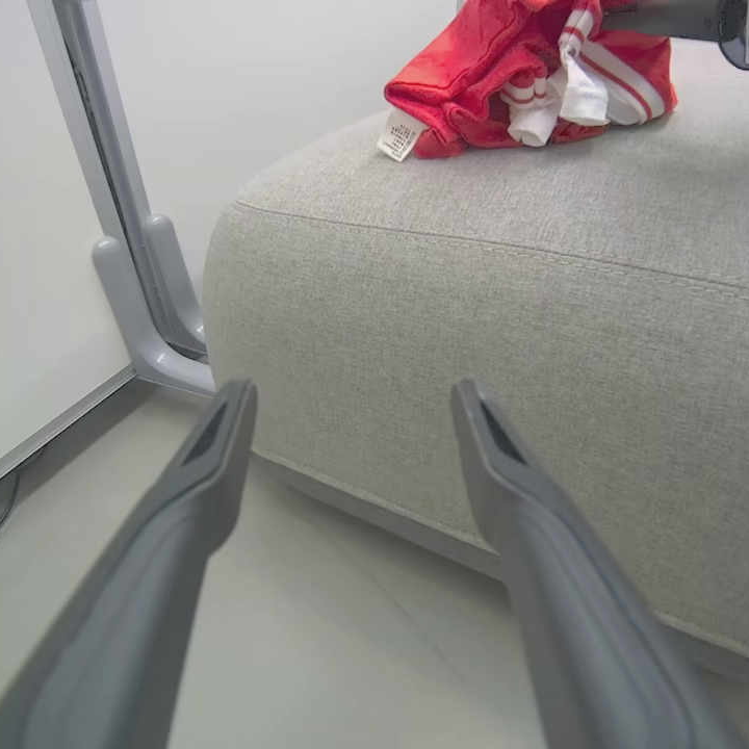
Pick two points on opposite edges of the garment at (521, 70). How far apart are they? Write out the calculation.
Actual span ≈ 17.9 cm
Edge pixels: (386, 86), (669, 53)
Span in pixels = sqrt((669 - 386)^2 + (86 - 53)^2) = 285 px
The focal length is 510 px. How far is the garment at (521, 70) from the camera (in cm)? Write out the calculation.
Depth = focal length * actual span / span in pixels = 510 * 17.9 / 285 = 32.0 cm
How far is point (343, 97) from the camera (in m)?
0.936
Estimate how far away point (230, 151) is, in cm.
72.0
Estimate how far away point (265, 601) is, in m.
0.474
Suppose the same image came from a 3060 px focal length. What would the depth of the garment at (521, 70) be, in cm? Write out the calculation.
Depth = focal length * actual span / span in pixels = 3060 * 17.9 / 285 = 192.2 cm
